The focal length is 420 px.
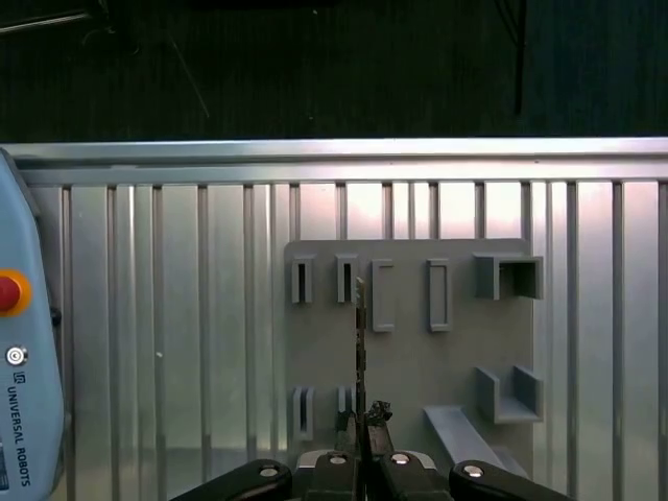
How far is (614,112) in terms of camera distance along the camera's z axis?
1141 mm

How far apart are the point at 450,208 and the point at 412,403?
0.552 ft

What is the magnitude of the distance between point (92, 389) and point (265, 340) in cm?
15.7

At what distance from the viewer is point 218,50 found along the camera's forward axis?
1.14 metres

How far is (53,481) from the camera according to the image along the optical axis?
0.33 metres

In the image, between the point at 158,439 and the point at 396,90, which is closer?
the point at 158,439

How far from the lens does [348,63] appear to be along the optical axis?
1.13m

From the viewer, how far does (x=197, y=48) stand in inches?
44.78

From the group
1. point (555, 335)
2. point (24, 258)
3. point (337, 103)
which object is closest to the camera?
point (24, 258)

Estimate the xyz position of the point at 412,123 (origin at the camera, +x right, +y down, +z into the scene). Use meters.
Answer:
(0.220, -0.363, 1.131)

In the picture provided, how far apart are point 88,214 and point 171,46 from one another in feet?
3.23

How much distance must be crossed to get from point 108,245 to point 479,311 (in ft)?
1.05

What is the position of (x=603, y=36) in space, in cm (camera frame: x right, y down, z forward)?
(76.2, -61.8, 114.9)

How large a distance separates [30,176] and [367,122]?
2.972 feet

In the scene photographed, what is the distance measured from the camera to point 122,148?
0.35 m

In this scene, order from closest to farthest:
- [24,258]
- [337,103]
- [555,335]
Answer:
1. [24,258]
2. [555,335]
3. [337,103]

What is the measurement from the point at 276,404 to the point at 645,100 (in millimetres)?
1339

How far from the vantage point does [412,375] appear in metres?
0.35

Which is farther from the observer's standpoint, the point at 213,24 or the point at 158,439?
the point at 213,24

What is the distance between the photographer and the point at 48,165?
0.35 meters

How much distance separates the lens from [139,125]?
3.736 ft

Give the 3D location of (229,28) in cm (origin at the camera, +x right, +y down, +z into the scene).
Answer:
(-28.6, -63.1, 113.8)

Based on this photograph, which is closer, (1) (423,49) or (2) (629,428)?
(2) (629,428)
